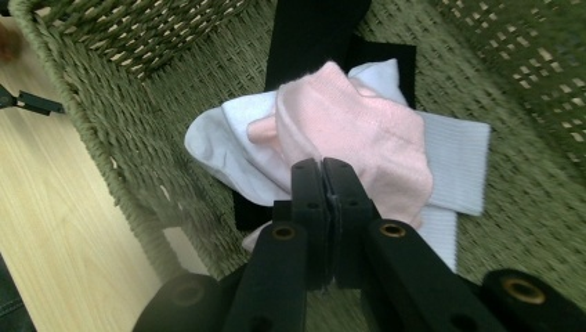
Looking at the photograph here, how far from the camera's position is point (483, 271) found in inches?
8.71

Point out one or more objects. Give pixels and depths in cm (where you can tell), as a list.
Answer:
- black cloth (311,35): 24.4 cm
- pink sock (353,130)

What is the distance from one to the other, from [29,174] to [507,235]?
42.1cm

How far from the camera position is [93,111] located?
0.540 feet

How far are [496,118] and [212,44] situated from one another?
0.805 ft

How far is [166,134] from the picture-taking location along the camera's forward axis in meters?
0.252

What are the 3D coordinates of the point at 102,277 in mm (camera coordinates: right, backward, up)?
(-168, -265, -98)

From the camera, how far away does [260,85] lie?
0.850ft

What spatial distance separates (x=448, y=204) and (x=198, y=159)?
184 mm

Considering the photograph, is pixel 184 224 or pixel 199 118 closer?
pixel 184 224

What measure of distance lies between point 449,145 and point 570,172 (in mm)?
91

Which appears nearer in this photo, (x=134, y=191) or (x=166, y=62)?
(x=134, y=191)

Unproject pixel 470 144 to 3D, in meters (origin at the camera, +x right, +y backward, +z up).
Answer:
(0.133, -0.221, 0.016)

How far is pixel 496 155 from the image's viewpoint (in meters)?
0.229

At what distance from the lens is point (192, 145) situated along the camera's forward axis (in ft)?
0.737

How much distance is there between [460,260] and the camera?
0.224 m

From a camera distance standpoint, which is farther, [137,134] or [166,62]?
[166,62]

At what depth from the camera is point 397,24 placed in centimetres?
24.9
